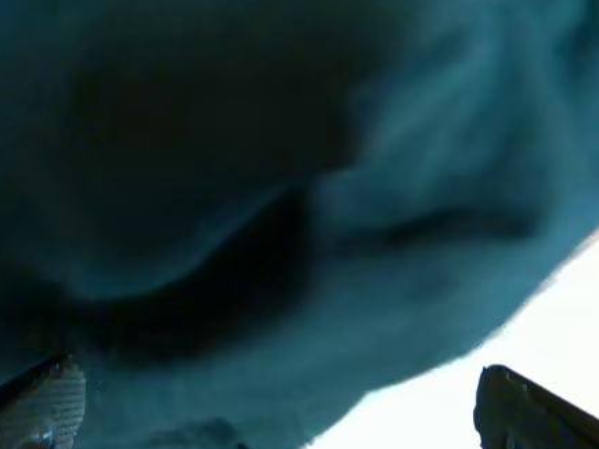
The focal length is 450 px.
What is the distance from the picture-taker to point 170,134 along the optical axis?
113mm

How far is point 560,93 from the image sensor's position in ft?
0.425

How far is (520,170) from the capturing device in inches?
5.26

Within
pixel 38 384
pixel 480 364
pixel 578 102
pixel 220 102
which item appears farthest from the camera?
pixel 480 364

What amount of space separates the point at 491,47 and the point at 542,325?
0.109 metres

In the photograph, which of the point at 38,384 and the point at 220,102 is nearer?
the point at 38,384

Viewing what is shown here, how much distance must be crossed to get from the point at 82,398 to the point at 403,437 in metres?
0.142

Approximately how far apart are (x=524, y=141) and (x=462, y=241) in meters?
0.034

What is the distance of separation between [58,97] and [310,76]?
62 mm

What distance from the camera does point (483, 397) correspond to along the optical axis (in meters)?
0.094

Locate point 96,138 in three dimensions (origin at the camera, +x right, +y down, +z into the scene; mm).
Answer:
(-51, -22, 111)

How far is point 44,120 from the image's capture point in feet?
0.353

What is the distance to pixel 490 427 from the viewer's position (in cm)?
9.1

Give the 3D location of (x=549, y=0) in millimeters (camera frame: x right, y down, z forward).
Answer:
(65, -58, 118)

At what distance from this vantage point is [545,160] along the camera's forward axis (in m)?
0.134

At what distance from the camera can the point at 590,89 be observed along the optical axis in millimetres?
132

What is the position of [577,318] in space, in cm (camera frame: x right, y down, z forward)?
(10.6, 3.6, 17.4)

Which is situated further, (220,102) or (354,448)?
(354,448)

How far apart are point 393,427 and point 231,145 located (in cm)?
13.7

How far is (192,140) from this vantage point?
0.115 metres

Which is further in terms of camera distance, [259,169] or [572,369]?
[572,369]

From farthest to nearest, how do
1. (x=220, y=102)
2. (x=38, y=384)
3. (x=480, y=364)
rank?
(x=480, y=364), (x=220, y=102), (x=38, y=384)
